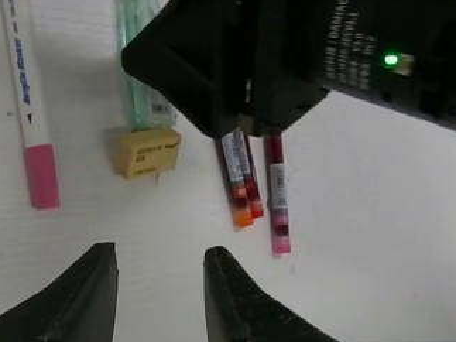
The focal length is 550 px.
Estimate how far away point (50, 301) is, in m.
0.102
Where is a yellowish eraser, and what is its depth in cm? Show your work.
Position in the image: (146, 153)
Opposite edges: (118, 157), (178, 148)
Size in pixels = sqrt((178 - 118)^2 + (157 - 148)^2) = 61 px
Physical size ≈ 3.4 cm
Depth = focal length * physical size / size in pixels = 550 * 3.4 / 61 = 30.7 cm
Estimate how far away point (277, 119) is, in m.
0.217
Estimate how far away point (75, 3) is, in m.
0.292
